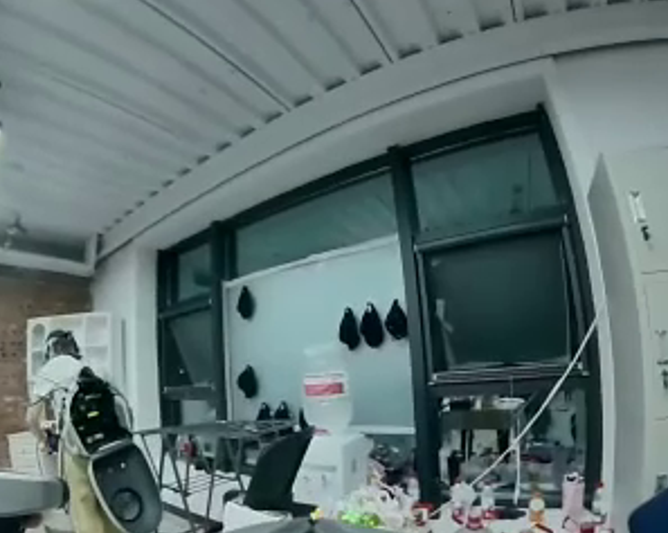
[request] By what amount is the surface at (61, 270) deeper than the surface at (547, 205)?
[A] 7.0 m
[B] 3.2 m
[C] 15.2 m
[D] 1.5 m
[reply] D
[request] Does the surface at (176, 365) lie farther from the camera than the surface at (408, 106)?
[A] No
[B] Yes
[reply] B
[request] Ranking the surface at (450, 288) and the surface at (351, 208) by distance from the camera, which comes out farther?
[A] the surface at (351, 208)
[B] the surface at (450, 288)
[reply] A
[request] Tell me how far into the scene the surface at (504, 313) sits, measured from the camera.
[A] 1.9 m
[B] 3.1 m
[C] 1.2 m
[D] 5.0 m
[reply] A
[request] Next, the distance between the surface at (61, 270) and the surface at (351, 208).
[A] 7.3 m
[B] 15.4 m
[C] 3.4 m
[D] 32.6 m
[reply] C
